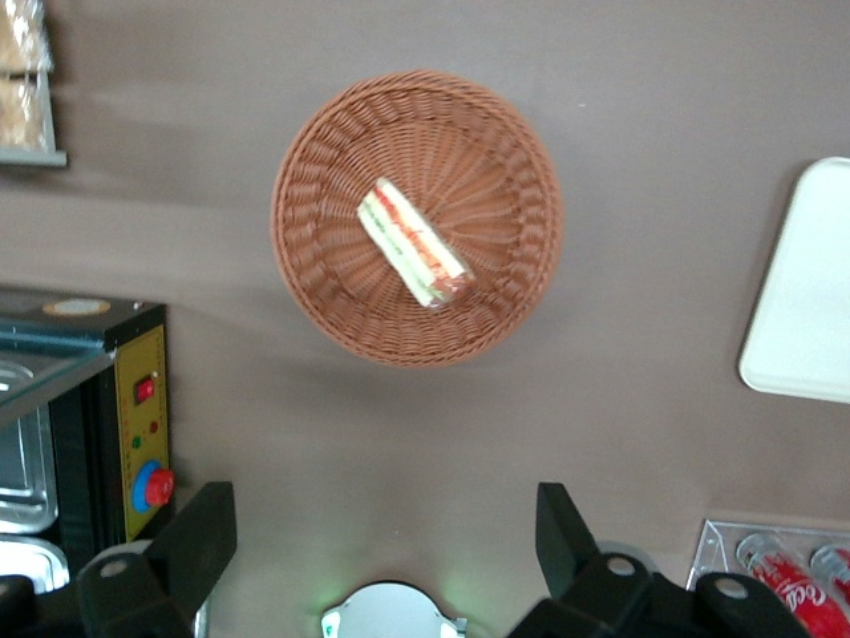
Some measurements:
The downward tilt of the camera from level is 75 deg.
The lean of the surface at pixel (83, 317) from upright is 1 deg.
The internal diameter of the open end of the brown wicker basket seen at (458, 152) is 275 mm.
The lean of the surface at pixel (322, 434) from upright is 90 deg.
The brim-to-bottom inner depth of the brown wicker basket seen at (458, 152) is 42 mm.
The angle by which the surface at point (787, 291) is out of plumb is 89 deg.
